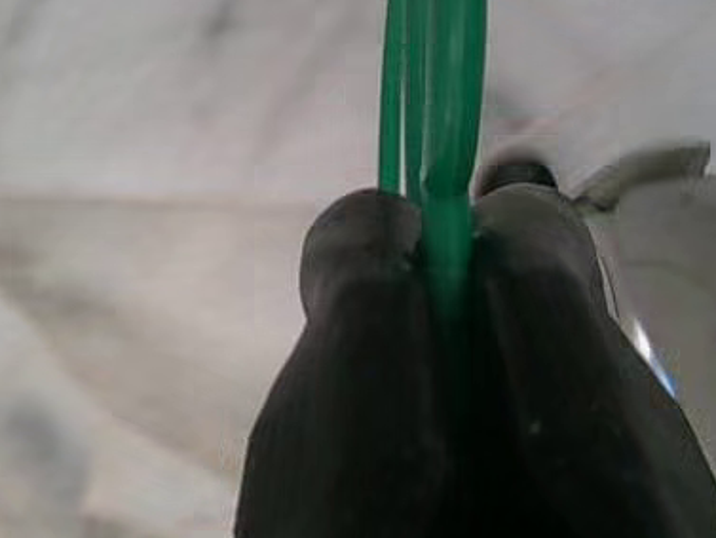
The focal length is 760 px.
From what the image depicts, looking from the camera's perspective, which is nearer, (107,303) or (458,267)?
(458,267)

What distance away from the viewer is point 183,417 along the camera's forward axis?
0.703 meters

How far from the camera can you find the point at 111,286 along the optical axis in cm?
68.4

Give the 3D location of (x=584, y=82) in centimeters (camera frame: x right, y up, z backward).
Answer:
(18.3, 15.0, -60.5)

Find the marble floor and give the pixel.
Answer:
(56, 25)

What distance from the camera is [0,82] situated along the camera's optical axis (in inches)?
25.89

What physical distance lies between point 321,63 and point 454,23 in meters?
0.571

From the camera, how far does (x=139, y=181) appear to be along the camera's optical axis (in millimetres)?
661

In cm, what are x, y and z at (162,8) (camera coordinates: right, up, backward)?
(-16.4, 21.7, -62.7)

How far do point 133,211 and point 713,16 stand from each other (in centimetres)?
50.7

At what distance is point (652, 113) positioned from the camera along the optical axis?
60.5 centimetres

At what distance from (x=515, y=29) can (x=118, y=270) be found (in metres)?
0.398

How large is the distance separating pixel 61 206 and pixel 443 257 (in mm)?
651

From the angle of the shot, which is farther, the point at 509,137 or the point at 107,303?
the point at 107,303

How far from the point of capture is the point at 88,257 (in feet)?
2.232

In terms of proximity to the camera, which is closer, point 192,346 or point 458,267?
point 458,267

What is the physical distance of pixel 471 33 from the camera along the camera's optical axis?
74 mm

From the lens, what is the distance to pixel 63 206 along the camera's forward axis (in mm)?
670
